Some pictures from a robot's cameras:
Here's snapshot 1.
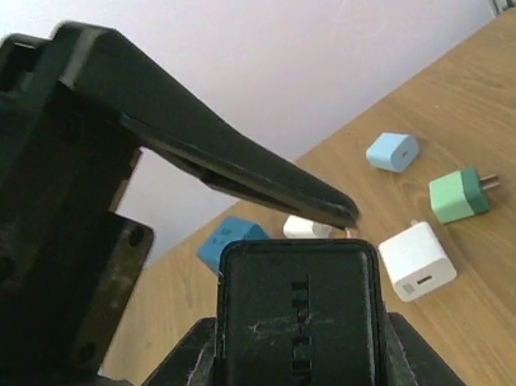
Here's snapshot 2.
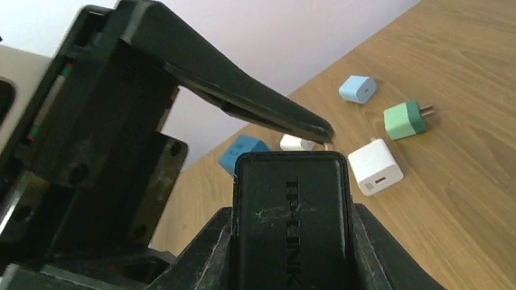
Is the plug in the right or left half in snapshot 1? Right
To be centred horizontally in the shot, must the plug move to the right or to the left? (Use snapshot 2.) Left
